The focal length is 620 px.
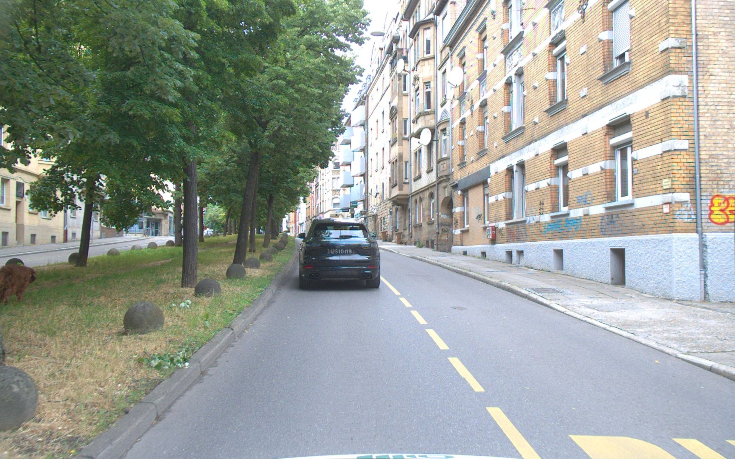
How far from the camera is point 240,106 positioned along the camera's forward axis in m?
15.1

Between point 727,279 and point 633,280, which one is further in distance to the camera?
point 633,280

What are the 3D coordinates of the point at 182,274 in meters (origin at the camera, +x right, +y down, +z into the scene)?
(-4.93, 1.20, 15.90)

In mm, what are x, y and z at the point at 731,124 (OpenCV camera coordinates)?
(7688, -2073, 13260)

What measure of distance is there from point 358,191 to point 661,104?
2279 inches

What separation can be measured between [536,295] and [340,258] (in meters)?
4.46

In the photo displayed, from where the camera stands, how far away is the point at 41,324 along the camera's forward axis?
822 centimetres

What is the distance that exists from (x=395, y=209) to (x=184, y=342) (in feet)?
148

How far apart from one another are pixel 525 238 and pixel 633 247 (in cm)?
756

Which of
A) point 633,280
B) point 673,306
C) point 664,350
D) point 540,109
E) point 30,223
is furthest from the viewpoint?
point 30,223

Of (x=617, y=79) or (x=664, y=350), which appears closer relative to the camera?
(x=664, y=350)

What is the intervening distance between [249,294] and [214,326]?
10.9 ft

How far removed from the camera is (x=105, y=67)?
11.6 metres

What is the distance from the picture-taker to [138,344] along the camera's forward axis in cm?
719

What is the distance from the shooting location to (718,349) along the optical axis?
809 centimetres

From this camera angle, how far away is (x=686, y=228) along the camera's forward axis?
13.1 metres

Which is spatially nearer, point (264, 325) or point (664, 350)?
point (664, 350)

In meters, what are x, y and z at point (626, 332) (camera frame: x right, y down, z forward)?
(3.92, 1.59, 9.58)

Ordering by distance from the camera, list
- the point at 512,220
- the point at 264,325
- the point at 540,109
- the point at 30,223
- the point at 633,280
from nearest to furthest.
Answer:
the point at 264,325 < the point at 633,280 < the point at 540,109 < the point at 512,220 < the point at 30,223

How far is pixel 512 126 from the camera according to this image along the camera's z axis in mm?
24257

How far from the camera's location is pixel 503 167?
24.6 meters

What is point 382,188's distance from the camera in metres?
60.4

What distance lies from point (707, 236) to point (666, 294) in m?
1.44
